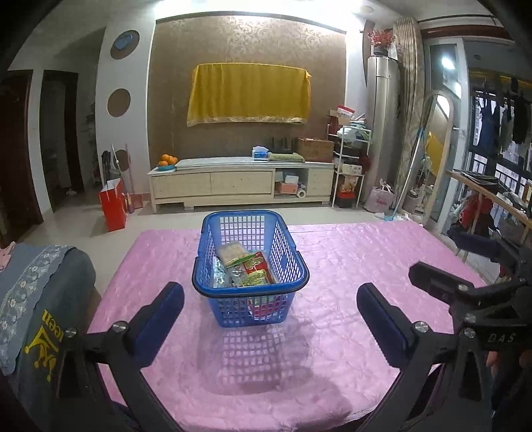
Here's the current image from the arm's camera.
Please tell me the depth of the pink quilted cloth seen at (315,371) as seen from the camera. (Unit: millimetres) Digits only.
260
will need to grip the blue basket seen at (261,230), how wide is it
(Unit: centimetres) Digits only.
17.7
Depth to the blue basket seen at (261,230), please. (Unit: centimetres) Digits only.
50.3
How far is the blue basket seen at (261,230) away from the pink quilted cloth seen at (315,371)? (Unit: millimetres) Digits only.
342
